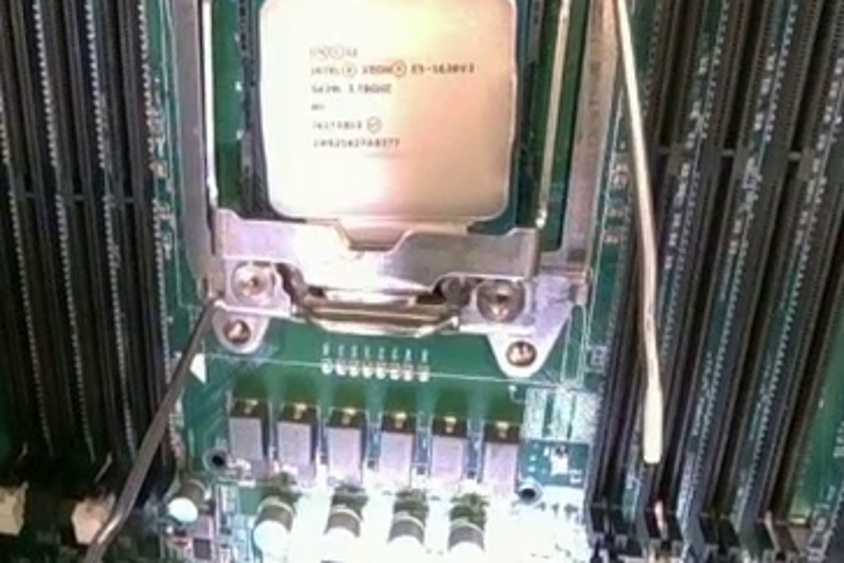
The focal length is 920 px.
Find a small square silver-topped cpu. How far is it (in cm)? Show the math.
Position in the image: (391, 98)
Opposite edges: (259, 105), (515, 105)
Span in pixels = 515 - 259 = 256 px
Actual span: about 4.4 cm
Depth = focal length * actual span / span in pixels = 920 * 4.4 / 256 = 15.8 cm
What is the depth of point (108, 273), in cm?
18.8
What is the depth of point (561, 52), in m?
0.15
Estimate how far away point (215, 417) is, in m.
0.20
